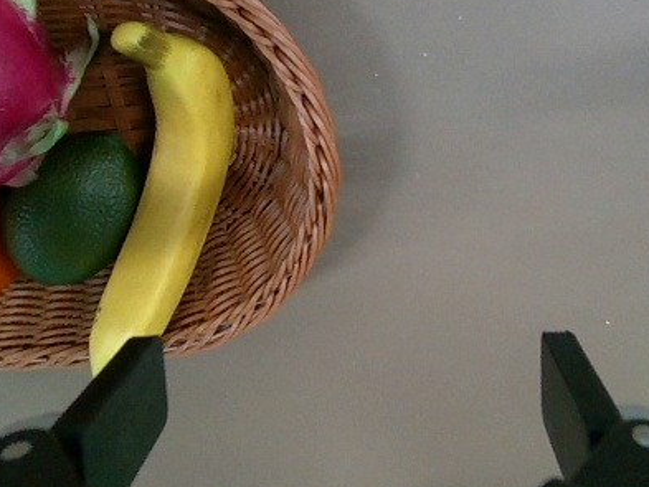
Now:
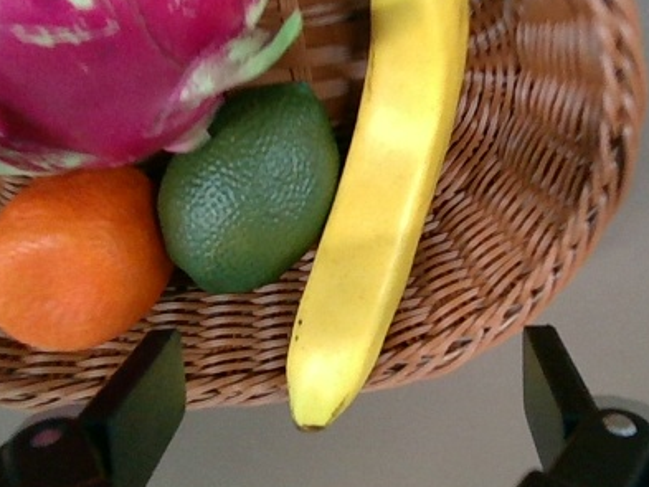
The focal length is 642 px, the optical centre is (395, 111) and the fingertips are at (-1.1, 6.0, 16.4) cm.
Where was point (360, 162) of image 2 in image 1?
[149, 198]
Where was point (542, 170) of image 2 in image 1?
[290, 201]
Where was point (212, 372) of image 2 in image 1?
[46, 342]
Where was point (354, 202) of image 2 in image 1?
[142, 227]
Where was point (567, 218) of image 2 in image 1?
[294, 241]
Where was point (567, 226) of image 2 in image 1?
[292, 247]
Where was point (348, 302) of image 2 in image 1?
[133, 298]
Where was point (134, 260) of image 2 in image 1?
out of view
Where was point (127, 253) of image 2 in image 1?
out of view
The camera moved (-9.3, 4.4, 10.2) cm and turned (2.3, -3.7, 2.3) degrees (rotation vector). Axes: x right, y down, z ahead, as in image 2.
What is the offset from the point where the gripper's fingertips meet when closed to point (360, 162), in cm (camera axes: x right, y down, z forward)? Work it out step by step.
Same point in image 1: (149, 198)
Lens distortion: small
Corrected for the turn = (149, 198) rotated by (-2.3, 3.7, -2.3) degrees = (198, 231)
Shift in x = 198 − 360 = -162 px
Pixels from centre = 198 − 395 = -197 px
Depth = (focal length × move right − pixels from centre × move ahead) / shift = (642 × (-9.3) − (-197) × 10.2) / (-162) = (-5970.6 − (-2009.4)) / (-162) = -3961.2 / (-162) = 24.5 cm
Right of the camera = (x − centre x) × depth / focal length = (360 − 395) × 24.5 / 642 = -1.3 cm
Down from the camera = (y − centre y) × depth / focal length = (162 − 111) × 24.5 / 642 = 1.9 cm
Offset = (right, down, depth) − fingertips = (-1.3, 1.9, 24.5) − (-1.1, 6.0, 16.4) = (-0.2, -4.1, 8.1) cm
Between the fingers? no
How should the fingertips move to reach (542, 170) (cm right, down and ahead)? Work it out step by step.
Same point in image 1: (290, 201)
Lens distortion: small
Corrected for the turn = (290, 201) rotated by (-2.3, 3.7, -2.3) degrees = (336, 230)
Shift in x = 336 − 542 = -206 px
Pixels from centre = 336 − 395 = -59 px
Depth = (focal length × move right − pixels from centre × move ahead) / shift = (642 × (-9.3) − (-59) × 10.2) / (-206) = (-5970.6 − (-601.8)) / (-206) = -5368.8 / (-206) = 26.1 cm
Right of the camera = (x − centre x) × depth / focal length = (542 − 395) × 26.1 / 642 = 6.0 cm
Down from the camera = (y − centre y) × depth / focal length = (170 − 111) × 26.1 / 642 = 2.4 cm
Offset = (right, down, depth) − fingertips = (6.0, 2.4, 26.1) − (-1.1, 6.0, 16.4) = (7.1, -3.6, 9.7) cm
Between the fingers? no
